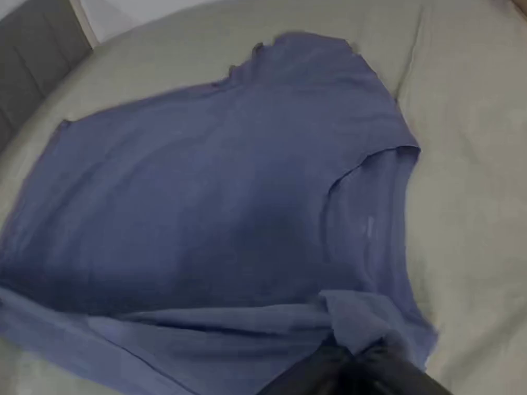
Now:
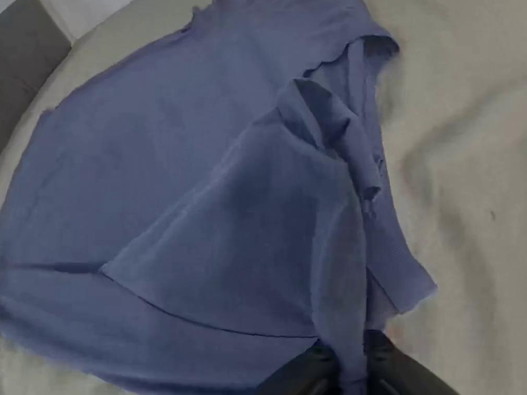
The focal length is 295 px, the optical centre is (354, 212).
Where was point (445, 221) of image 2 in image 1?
out of view
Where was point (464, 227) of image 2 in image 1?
out of view
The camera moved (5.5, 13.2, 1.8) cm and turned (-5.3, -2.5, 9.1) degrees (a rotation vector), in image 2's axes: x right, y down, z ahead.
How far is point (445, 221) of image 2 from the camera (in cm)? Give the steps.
Same point in image 1: out of view, so can't triangulate
Depth ≈ 15.0 cm
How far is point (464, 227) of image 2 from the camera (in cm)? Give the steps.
Same point in image 1: out of view, so can't triangulate
Depth ≈ 14.7 cm
